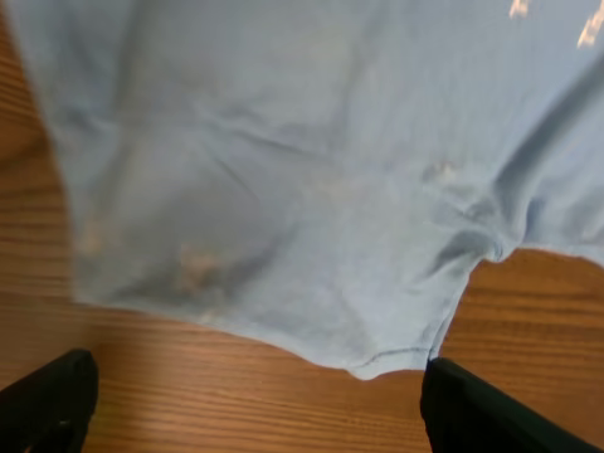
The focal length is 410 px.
Query: Is the light blue T-shirt at (321, 149) beyond where the jaws end up after a 78 millimetres advance along their pointing direction? Answer yes or no.
Result: yes
Query: Compared with the jaws, is the light blue T-shirt at (321, 149) on the left or the right?
Result: The answer is right.
